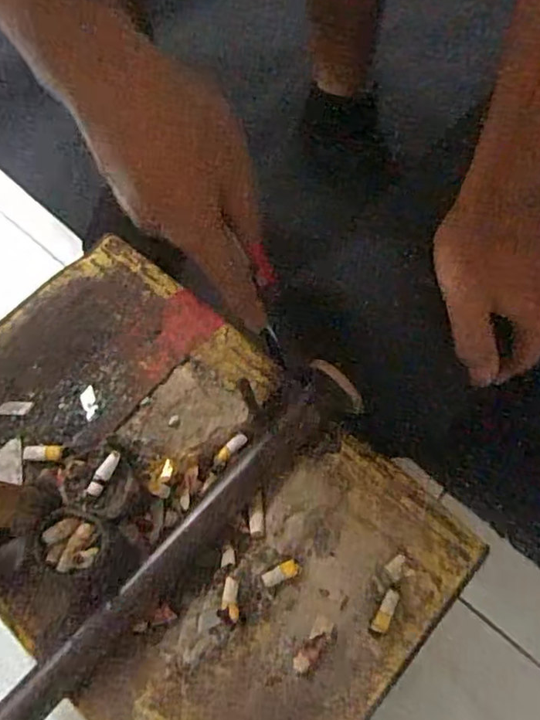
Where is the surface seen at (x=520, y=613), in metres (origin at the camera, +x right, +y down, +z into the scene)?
(0.231, 0.235, 0.575)

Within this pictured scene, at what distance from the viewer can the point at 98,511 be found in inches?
14.17

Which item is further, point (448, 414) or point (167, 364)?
point (448, 414)

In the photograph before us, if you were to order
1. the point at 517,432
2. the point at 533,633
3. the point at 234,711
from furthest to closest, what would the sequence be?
the point at 517,432 > the point at 533,633 > the point at 234,711

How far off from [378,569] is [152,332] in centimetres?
21.5

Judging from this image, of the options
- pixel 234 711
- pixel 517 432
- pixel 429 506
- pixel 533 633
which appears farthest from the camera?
pixel 517 432

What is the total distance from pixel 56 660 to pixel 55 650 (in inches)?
0.53

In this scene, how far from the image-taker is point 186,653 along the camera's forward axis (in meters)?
0.356

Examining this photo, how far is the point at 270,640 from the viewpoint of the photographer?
36.3cm

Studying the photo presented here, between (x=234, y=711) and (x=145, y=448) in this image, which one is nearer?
(x=234, y=711)

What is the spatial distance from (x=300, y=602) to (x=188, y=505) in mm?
90

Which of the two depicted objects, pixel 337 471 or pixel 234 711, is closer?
pixel 234 711

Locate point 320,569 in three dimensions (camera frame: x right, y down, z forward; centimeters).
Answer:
(3.0, 12.7, 37.5)

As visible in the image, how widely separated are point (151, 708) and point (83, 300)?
26.2cm

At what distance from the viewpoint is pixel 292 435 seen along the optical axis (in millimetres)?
403

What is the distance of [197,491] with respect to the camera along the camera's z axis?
1.307ft

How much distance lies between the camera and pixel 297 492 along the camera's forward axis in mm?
390

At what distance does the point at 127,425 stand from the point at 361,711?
0.218m

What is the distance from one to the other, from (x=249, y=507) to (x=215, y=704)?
110 mm

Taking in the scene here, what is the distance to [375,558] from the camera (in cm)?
37.5

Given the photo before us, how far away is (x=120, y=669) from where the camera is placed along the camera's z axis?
0.352 metres

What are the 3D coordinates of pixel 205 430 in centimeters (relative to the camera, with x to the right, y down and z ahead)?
(-4.2, 4.7, 40.5)

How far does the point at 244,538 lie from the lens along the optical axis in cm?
38.4
